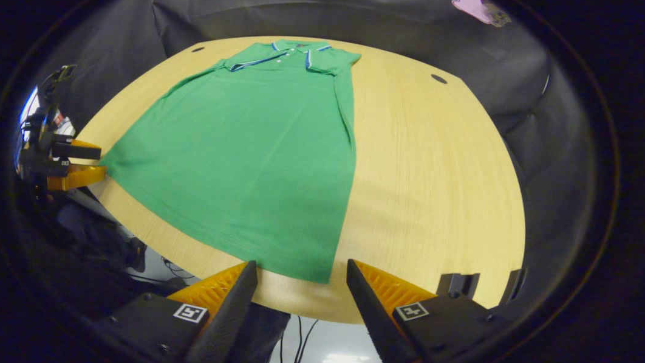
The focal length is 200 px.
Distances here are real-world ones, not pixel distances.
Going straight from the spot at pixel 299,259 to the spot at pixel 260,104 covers 25 cm.
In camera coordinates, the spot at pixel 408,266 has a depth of 16 cm.
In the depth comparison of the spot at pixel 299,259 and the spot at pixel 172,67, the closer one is the spot at pixel 299,259.
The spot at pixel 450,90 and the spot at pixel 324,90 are 39 cm apart.
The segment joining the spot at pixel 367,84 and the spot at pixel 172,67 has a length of 58 cm.
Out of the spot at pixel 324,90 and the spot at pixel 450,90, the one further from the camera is the spot at pixel 450,90.
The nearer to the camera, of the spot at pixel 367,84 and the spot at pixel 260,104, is the spot at pixel 260,104.
